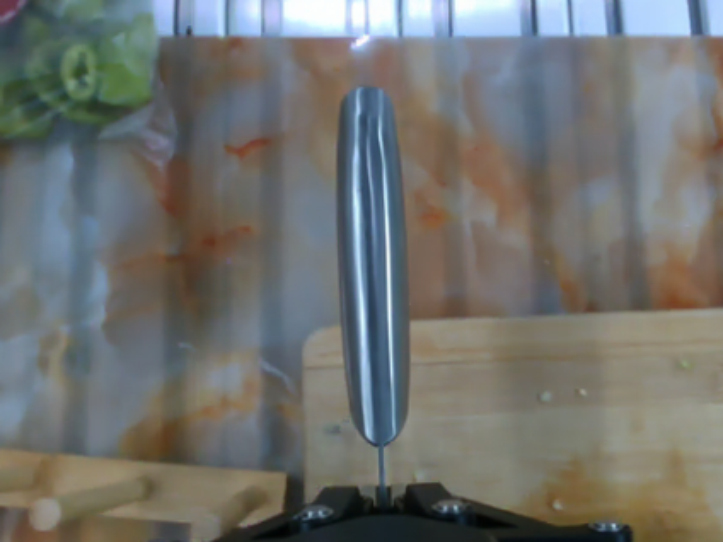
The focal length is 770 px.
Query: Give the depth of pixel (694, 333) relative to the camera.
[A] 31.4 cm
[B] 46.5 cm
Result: A
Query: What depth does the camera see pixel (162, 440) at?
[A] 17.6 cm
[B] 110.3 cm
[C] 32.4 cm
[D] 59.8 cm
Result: C
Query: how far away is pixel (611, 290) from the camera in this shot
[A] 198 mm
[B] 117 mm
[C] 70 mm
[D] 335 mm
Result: D
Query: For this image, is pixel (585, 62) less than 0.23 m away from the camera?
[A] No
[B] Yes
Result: A
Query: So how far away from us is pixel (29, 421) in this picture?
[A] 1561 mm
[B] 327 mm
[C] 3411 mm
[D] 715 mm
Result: B
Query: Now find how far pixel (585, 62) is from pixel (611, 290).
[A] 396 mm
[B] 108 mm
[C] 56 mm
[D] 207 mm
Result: B
